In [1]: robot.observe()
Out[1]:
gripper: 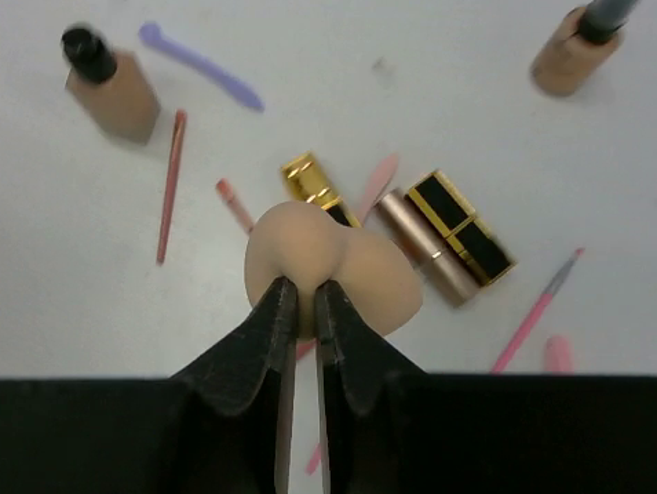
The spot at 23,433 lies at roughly 0.032 metres from the camera.
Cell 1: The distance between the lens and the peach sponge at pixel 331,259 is 0.139 metres.
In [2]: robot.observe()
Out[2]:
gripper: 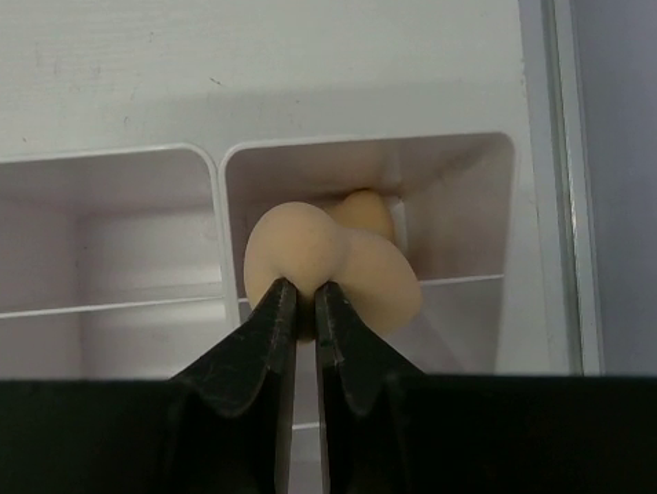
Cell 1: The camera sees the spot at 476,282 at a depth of 0.307 metres.
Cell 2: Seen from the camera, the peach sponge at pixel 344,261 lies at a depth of 0.140 metres.
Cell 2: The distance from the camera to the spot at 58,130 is 0.284 metres.
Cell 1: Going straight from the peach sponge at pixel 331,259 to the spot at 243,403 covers 0.072 metres.
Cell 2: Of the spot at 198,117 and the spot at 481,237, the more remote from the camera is the spot at 198,117.
